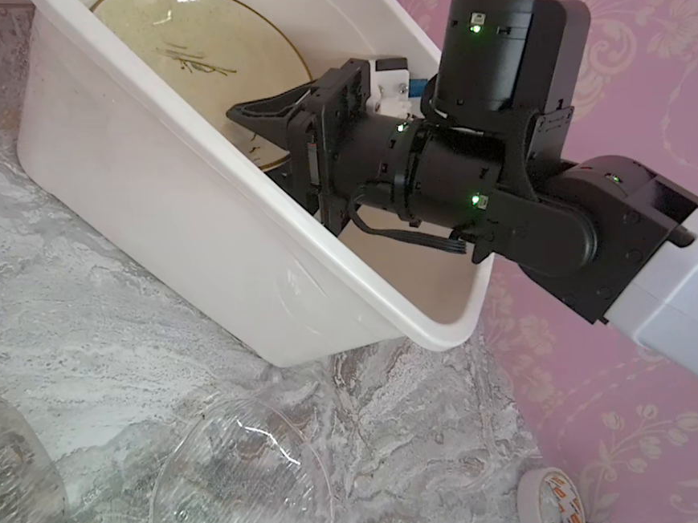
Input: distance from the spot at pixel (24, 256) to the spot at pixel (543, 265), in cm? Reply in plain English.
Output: In the real scene, the spot at pixel (24, 256) and the spot at pixel (543, 265) are separated by 33.4 cm, point to point.
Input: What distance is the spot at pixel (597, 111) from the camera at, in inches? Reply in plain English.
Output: The spot at pixel (597, 111) sits 24.1 in from the camera.
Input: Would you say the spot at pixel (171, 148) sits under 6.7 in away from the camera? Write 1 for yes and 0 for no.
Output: 0
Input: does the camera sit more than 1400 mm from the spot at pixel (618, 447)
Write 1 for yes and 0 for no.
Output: 0
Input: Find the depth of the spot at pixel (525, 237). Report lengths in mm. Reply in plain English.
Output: Looking through the camera, the spot at pixel (525, 237) is about 294 mm away.
